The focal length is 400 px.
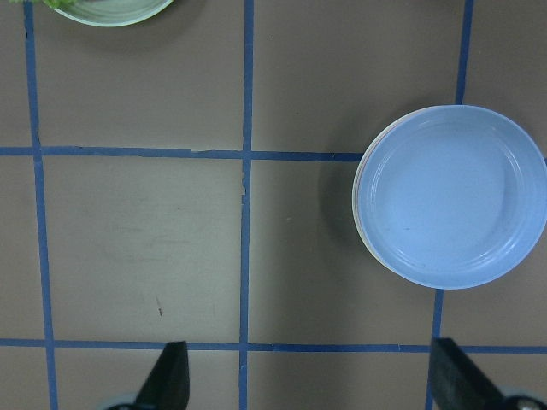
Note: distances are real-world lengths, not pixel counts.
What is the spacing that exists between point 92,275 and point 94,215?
0.07 m

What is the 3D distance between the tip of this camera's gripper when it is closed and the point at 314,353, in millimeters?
367

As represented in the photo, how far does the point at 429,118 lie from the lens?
1.426 ft

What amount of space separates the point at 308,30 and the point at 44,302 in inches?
17.78

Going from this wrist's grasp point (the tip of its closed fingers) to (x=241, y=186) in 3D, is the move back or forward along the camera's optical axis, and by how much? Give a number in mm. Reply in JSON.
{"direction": "forward", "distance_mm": 307}

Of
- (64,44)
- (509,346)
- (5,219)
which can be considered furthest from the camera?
(509,346)

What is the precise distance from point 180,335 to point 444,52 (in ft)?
1.50

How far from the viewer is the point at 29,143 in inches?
17.89

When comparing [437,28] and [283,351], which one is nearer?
[437,28]

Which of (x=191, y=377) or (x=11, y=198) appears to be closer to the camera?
(x=11, y=198)

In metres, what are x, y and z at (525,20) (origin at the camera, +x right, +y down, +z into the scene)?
(0.280, -0.209, 0.442)

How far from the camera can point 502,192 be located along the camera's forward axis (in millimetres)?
462

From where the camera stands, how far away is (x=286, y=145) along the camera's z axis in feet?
1.51

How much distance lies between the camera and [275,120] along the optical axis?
17.95 inches

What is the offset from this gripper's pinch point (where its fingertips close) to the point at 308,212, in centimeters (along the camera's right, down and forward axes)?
(2.7, -5.1, 31.4)

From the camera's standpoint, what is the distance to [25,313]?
1.601ft

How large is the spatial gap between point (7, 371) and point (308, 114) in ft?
1.63

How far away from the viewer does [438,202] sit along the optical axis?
1.527 ft

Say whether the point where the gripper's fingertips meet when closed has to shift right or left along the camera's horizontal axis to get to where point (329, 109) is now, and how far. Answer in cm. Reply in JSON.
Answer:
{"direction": "right", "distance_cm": 4.9}

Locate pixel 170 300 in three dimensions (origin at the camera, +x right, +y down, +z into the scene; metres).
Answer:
(-0.130, 0.115, 0.488)

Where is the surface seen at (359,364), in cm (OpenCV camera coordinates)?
(10.7, 20.1, 50.5)

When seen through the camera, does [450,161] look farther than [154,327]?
No

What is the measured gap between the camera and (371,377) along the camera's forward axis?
0.51 m

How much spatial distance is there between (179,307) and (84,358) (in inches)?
5.53

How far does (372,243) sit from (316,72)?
0.20 m

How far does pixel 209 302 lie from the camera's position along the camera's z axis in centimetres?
49.0

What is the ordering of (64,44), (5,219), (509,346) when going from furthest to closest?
(509,346) > (5,219) > (64,44)
